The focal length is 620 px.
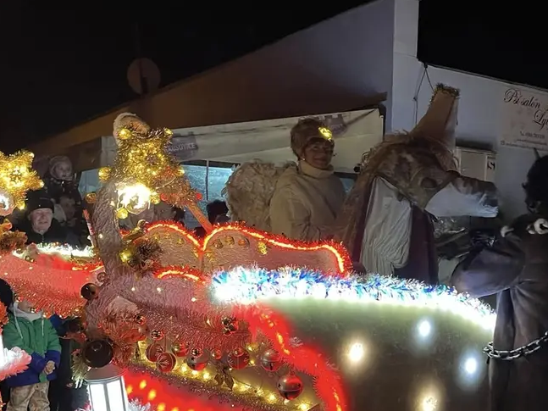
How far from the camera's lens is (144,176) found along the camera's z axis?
2.19 metres

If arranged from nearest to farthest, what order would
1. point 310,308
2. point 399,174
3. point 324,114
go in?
point 310,308 → point 399,174 → point 324,114

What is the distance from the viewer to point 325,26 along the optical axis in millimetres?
6416

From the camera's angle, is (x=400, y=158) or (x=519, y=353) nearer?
(x=519, y=353)

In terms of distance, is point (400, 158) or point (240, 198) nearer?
point (400, 158)

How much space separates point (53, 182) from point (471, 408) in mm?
3975

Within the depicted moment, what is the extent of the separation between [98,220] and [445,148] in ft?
4.16

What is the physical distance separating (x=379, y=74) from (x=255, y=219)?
10.1 ft

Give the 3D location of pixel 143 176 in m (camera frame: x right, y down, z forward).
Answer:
(-0.43, -0.09, 2.19)

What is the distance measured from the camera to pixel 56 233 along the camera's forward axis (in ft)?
15.4

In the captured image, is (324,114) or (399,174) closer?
(399,174)

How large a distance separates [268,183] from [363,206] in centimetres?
83

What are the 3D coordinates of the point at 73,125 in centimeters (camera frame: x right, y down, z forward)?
(-402, -159, 1359)

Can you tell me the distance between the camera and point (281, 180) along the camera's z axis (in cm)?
292

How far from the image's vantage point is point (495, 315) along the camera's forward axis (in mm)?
2116

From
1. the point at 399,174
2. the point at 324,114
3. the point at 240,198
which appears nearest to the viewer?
the point at 399,174

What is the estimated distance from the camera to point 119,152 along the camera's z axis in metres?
2.22

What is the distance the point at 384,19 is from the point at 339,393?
4565mm

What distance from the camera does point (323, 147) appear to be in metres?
2.86

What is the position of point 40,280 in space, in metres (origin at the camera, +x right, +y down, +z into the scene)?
(-0.84, 0.28, 2.40)

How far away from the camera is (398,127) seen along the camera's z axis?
18.1 feet

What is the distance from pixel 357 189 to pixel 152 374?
47.0 inches

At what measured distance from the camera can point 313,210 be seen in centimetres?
283
